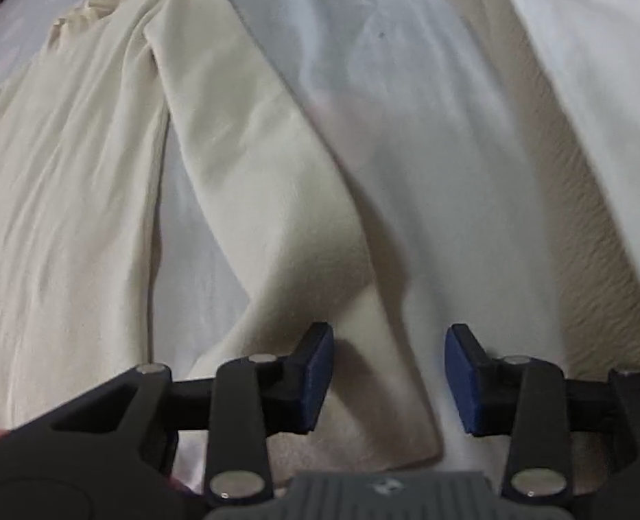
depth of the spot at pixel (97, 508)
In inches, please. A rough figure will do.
It's about 2 inches away.
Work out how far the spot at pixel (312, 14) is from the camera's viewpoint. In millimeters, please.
310 millimeters.
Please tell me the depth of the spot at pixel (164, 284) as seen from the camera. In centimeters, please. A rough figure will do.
It's about 26 centimeters away.
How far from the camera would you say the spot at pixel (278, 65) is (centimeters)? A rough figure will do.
The spot at pixel (278, 65) sits about 30 centimeters away.
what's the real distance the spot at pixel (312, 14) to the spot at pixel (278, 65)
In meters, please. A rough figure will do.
roughly 0.05 meters
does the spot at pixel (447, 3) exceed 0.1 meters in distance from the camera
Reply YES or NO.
YES
